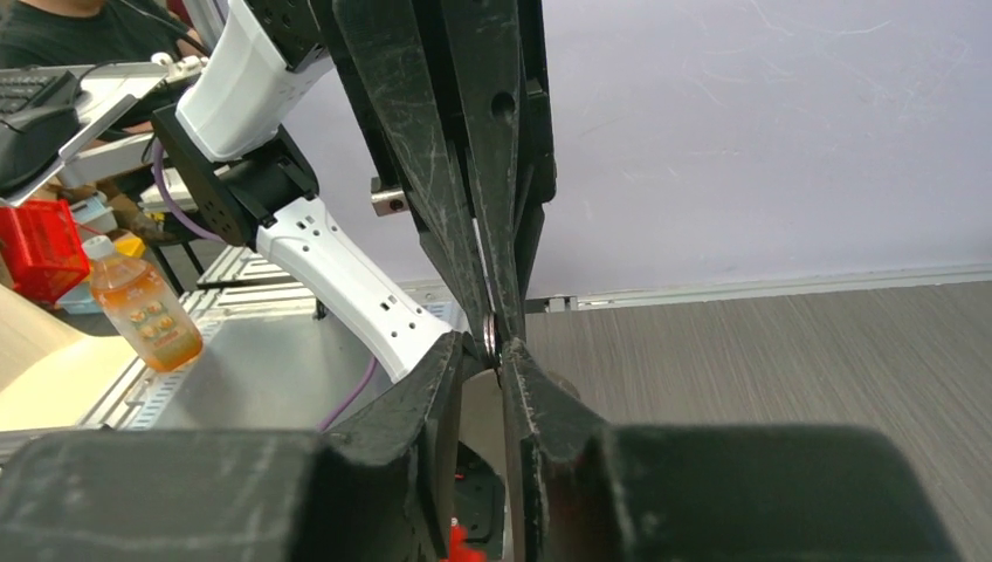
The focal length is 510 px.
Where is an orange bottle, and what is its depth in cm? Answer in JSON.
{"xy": [132, 293], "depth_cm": 64.2}
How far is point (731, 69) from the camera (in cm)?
57.6
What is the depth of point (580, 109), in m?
0.619
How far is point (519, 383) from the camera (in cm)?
10.4
